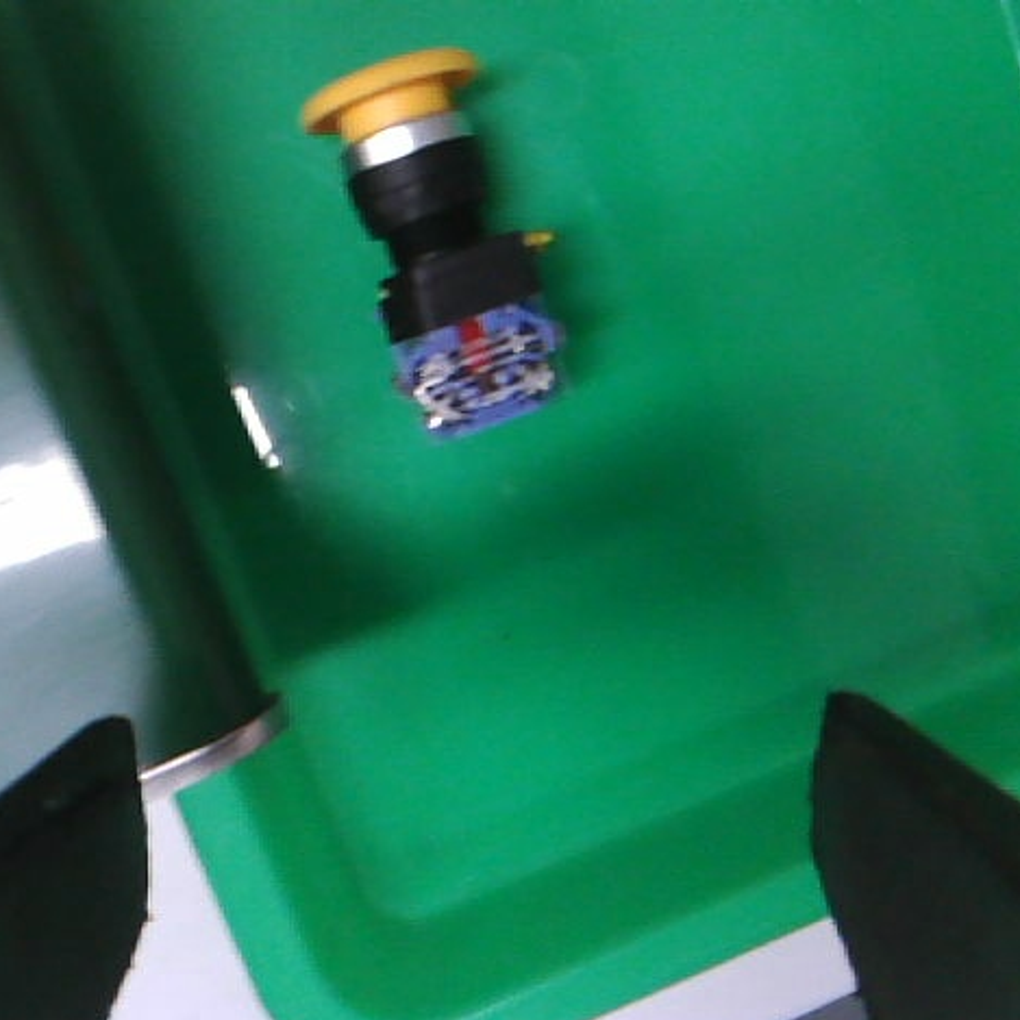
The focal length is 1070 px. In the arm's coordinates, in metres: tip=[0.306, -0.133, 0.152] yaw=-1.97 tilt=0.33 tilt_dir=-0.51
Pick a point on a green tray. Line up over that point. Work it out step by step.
Green tray: pixel (697, 655)
Spot straight below the gripper: (472, 613)
Gap right in the picture ≈ 0.055 m
Gap up in the picture ≈ -0.013 m
Picture right, in the arm's axes = (cos(yaw), sin(yaw)) = (cos(-1.97), sin(-1.97)) = (-0.389, -0.921)
Picture up, in the arm's axes = (-sin(yaw), cos(yaw)) = (0.921, -0.389)
Move = gap right × picture right + gap up × picture up = 0.055 × (-0.389, -0.921) + (-0.013) × (0.921, -0.389) = (-0.033, -0.046) m
Target = tip + move = (0.306, -0.133) + (-0.033, -0.046) = (0.273, -0.179) m
Length of the move = √((-0.033)² + (-0.046)²) = 0.057 m
Already lined up (within 0.02 m)? 0.057 ≥ 0.02, so no
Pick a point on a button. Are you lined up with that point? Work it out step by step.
Button: pixel (438, 249)
Spot straight below the gripper: (472, 613)
Gap right in the picture ≈ -0.005 m
Gap up in the picture ≈ 0.081 m
Picture right, in the arm's axes = (cos(yaw), sin(yaw)) = (cos(-1.97), sin(-1.97)) = (-0.389, -0.921)
Picture up, in the arm's axes = (-sin(yaw), cos(yaw)) = (0.921, -0.389)
Move = gap right × picture right + gap up × picture up = -0.005 × (-0.389, -0.921) + 0.081 × (0.921, -0.389) = (0.077, -0.027) m
Target = tip + move = (0.306, -0.133) + (0.077, -0.027) = (0.383, -0.160) m
Length of the move = √(0.077² + (-0.027)²) = 0.082 m
Lined up (within 0.02 m)? 0.082 ≥ 0.02, so no
